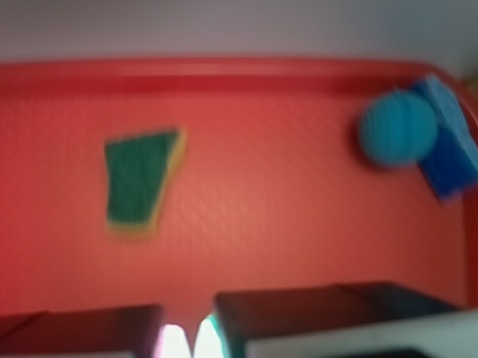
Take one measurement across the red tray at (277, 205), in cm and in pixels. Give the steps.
Real size ~ 15.4 cm
Opposite edges: (186, 59), (195, 327)
Size in the image = sqrt((195 - 186)**2 + (327 - 59)**2) = 268 px
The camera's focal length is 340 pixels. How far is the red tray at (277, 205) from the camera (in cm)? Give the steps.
Distance from the camera = focal length * real size / size in the image = 340 * 15.4 / 268 = 19.5 cm
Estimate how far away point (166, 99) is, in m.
0.198
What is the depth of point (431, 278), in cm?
19.6
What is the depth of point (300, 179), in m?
0.198
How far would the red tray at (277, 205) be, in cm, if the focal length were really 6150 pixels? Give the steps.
Distance from the camera = focal length * real size / size in the image = 6150 * 15.4 / 268 = 353.4 cm
